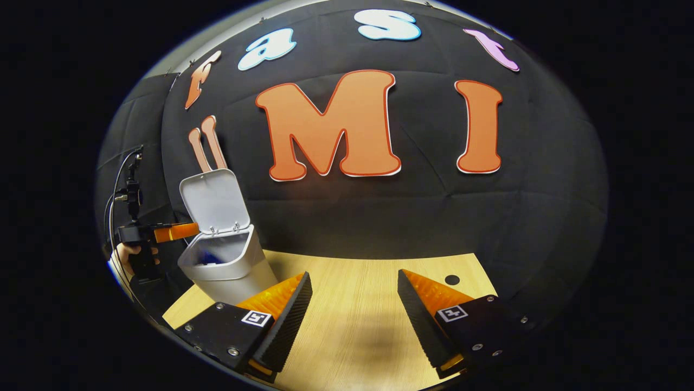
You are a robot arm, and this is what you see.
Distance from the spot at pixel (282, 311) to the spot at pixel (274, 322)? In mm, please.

13 mm

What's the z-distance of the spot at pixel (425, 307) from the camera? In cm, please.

8.2 cm

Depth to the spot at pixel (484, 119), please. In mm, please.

378 mm

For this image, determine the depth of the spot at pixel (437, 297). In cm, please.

9.1 cm

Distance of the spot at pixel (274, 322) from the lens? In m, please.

0.070 m

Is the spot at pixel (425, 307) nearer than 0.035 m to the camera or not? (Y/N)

N

